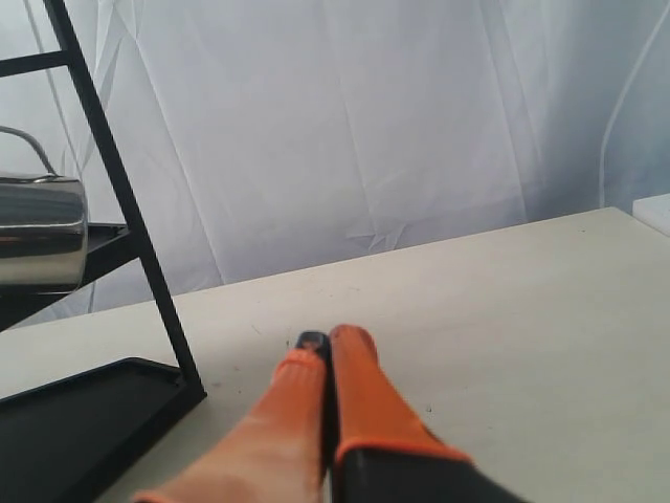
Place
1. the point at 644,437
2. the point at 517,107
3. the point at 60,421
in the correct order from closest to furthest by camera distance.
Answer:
the point at 644,437
the point at 60,421
the point at 517,107

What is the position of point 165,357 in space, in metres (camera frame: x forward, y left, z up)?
(0.570, 0.184, -0.141)

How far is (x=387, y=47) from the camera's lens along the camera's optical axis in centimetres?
66.4

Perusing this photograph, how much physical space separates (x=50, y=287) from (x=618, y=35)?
2.222 ft

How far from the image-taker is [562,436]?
1.179ft

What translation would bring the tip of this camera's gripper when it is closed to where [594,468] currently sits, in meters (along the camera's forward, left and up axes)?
(0.210, -0.166, -0.120)

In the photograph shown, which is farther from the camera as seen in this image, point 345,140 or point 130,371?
point 345,140

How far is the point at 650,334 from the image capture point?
1.429 ft

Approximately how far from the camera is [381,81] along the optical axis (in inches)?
26.72

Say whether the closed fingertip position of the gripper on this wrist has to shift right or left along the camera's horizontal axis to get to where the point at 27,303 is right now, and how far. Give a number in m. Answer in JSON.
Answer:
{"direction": "left", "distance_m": 0.202}

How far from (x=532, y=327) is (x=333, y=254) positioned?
1.129 feet

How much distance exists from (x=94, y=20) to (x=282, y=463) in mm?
733

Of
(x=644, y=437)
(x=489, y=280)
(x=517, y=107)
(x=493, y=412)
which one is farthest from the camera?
(x=517, y=107)

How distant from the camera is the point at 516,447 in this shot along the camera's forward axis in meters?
0.360

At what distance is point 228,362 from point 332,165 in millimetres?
311

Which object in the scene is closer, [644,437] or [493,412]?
[644,437]

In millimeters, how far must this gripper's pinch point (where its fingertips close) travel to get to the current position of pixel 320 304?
491

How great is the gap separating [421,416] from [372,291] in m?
0.216

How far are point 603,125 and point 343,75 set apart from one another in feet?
1.139

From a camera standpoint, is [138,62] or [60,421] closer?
[60,421]

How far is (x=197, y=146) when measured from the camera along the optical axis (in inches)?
28.26

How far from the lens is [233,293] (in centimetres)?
68.7

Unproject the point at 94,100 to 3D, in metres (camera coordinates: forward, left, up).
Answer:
(0.389, 0.178, 0.097)

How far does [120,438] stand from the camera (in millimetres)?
425

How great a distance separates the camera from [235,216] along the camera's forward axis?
29.57 inches

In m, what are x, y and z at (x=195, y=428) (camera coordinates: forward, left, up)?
(0.452, 0.120, -0.172)

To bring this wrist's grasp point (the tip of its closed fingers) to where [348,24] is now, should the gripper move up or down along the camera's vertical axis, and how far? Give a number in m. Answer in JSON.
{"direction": "up", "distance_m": 0.292}
